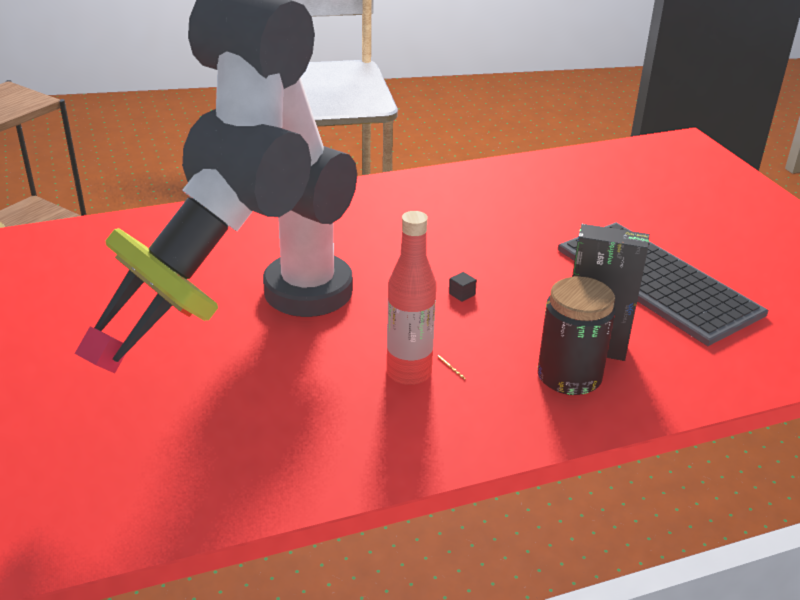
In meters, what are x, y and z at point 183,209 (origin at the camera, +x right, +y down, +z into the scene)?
(-0.241, -0.101, 1.048)

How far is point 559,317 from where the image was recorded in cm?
114.7

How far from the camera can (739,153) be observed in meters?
2.542

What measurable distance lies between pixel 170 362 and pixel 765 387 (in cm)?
78.0

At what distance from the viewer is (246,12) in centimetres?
103.8

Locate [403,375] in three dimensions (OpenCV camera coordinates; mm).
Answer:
(4, 97, 1208)

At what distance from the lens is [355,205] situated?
5.254 feet

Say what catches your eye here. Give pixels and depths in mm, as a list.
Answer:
- cube (462, 286): 1356 mm
- jar (576, 335): 1145 mm

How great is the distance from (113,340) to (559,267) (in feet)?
2.316

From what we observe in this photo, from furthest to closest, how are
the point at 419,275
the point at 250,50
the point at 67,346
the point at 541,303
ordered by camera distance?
the point at 541,303
the point at 67,346
the point at 419,275
the point at 250,50

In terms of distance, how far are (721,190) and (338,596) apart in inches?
41.18

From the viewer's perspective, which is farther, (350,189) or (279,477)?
(350,189)

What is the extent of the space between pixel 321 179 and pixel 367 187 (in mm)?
445

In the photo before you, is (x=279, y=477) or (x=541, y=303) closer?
(x=279, y=477)

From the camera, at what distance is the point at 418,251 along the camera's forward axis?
1118 mm

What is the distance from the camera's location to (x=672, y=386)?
122.4cm

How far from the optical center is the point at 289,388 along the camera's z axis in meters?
1.203

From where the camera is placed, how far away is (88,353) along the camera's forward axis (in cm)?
103.9
